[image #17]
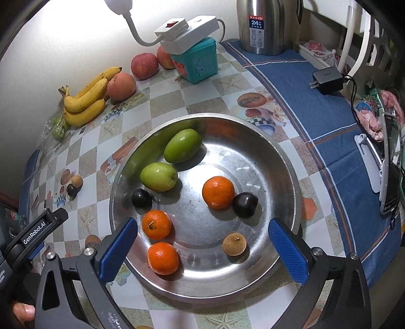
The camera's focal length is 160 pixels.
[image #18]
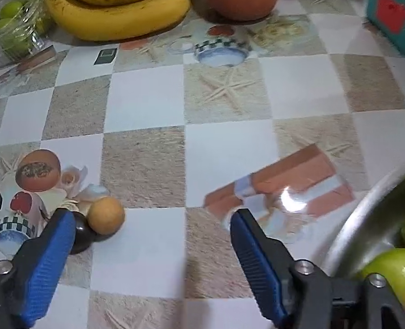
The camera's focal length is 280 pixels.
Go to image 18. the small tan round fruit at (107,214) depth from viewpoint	16.7 centimeters
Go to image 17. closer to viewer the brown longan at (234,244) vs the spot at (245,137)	The brown longan at (234,244)
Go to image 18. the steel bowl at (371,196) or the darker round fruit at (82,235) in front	The steel bowl
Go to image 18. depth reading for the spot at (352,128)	19.0 centimeters
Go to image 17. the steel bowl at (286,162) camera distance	15.8 centimeters
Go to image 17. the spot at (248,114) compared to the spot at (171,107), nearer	The spot at (248,114)
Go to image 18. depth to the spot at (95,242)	18.2 centimeters
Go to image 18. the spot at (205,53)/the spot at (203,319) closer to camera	The spot at (203,319)
